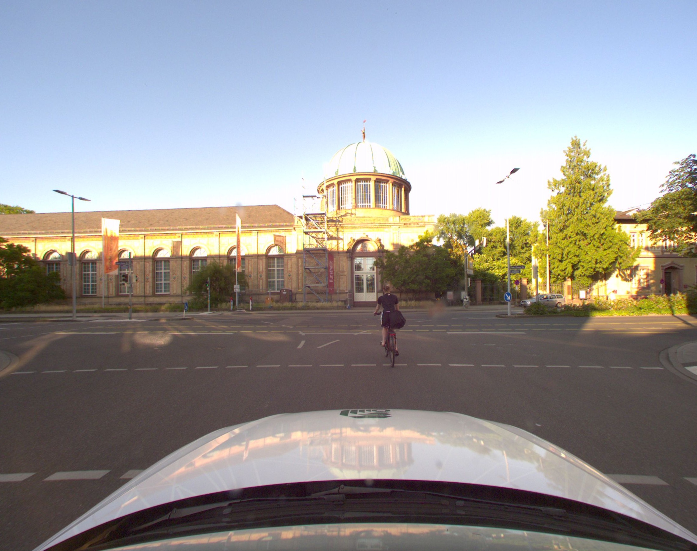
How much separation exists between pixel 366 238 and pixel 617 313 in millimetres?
23958

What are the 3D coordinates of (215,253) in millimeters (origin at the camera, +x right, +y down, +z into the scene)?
(-16397, -2646, 38862)

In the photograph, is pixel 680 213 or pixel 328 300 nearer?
pixel 680 213

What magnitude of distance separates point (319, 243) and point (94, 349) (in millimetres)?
27848

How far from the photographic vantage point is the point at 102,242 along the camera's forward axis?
34.7m

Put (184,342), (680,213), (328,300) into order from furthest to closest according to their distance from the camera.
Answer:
(328,300) → (680,213) → (184,342)

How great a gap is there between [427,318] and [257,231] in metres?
26.5

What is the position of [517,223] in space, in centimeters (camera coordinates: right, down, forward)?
(3579, -1081, 6404)

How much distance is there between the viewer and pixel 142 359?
824 centimetres

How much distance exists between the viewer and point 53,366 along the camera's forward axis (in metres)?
7.68

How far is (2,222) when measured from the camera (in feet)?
156

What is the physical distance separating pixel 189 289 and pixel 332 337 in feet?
92.2

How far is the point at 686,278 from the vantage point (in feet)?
119

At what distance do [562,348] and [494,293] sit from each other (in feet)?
108

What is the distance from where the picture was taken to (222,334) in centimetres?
1294

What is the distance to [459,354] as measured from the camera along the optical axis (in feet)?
25.4

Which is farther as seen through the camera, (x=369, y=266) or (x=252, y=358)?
(x=369, y=266)

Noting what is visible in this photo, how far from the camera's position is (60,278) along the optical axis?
135ft

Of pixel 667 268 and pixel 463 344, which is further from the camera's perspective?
pixel 667 268

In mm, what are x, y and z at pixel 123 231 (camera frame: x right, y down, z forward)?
(-28477, -5462, 40574)

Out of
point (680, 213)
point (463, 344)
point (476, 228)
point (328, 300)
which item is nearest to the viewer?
point (463, 344)

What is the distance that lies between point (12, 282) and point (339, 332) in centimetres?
4756

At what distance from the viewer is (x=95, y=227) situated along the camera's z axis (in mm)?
42584
